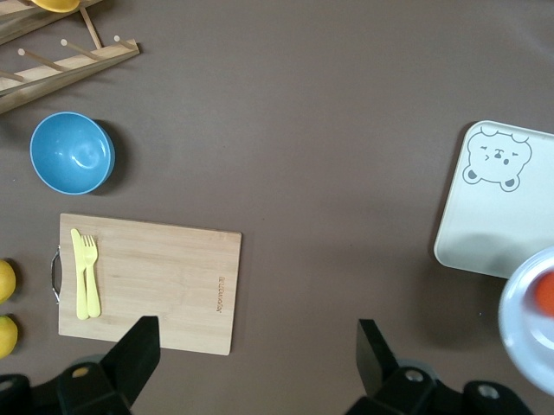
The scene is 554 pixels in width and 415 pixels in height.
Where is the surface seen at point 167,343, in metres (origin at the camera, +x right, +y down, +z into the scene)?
(-0.214, 0.253, 0.636)

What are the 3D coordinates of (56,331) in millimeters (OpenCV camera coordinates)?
(-434, 235, 647)

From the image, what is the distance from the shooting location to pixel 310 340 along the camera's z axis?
0.64 m

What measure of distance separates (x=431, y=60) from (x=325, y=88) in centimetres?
18.5

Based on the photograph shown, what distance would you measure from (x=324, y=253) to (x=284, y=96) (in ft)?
0.95

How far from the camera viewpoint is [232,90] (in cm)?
57.9

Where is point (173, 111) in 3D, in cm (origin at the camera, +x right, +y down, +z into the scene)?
(-18.6, -17.4, 58.5)

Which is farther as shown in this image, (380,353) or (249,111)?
(249,111)

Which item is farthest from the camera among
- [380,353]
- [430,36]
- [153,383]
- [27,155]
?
[153,383]

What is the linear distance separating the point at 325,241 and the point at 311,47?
33.9 centimetres

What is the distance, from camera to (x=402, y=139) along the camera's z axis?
58.7 centimetres

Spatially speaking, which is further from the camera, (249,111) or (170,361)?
(170,361)

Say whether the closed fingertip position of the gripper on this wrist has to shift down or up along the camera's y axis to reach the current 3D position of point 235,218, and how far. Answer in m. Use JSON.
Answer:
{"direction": "up", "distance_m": 0.049}

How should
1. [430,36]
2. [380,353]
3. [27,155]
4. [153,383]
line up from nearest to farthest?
[380,353] < [430,36] < [27,155] < [153,383]

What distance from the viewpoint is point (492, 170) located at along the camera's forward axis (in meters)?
0.59

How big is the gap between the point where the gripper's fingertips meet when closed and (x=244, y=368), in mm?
548

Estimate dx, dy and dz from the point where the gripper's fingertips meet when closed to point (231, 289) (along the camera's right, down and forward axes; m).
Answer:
(-0.078, 0.081, 0.453)

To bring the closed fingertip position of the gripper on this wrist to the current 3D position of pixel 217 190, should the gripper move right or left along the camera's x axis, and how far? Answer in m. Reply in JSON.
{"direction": "left", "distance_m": 0.101}

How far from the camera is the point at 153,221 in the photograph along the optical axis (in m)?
0.61

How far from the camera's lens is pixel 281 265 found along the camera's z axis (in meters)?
0.62

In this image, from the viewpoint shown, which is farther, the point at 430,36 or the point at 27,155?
the point at 27,155

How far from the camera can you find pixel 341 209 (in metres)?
0.61

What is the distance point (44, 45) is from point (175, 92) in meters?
0.24

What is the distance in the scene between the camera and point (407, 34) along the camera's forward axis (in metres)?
0.56

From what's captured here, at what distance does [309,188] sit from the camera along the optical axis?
601mm

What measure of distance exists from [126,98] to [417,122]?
510 mm

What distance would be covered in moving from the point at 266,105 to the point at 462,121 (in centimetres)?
34.3
